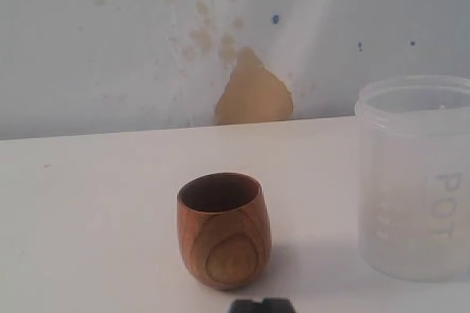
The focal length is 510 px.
Question: The small brown wooden cup at <224, 230> width (metres)?
Answer: 0.070m

Question: Estimate how far from the lens the small brown wooden cup at <224, 230> is. Give it in metres.
Answer: 0.373m

